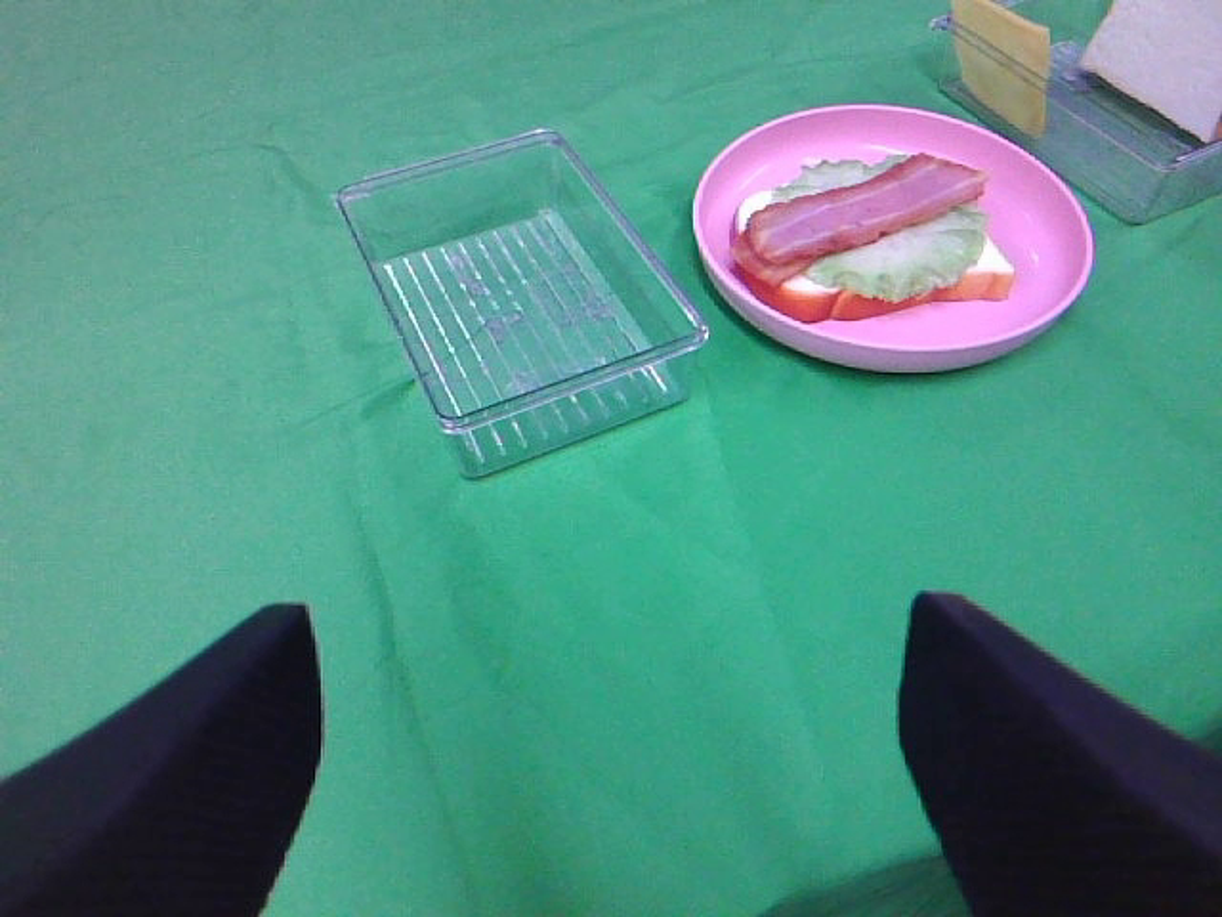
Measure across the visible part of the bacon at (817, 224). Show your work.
Real size ~ 13.9 cm
Opposite edges: (738, 259), (961, 164)
Apparent size = sqrt((961 - 738)**2 + (259 - 164)**2) = 242 px
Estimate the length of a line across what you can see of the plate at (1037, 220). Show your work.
Real size ~ 20.8 cm
Opposite edges: (695, 238), (1091, 238)
Apparent size = 1091 - 695 = 396 px
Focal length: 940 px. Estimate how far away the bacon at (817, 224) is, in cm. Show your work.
Distance from the camera = focal length * real size / apparent size = 940 * 13.9 / 242 = 54.0 cm
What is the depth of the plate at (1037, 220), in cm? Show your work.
Distance from the camera = focal length * real size / apparent size = 940 * 20.8 / 396 = 49.4 cm
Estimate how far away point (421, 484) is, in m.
0.44
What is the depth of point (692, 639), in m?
0.39
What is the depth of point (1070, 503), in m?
0.43
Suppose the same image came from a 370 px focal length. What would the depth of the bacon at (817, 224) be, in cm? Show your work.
Distance from the camera = focal length * real size / apparent size = 370 * 13.9 / 242 = 21.3 cm
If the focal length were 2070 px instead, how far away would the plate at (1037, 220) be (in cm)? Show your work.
Distance from the camera = focal length * real size / apparent size = 2070 * 20.8 / 396 = 108.7 cm
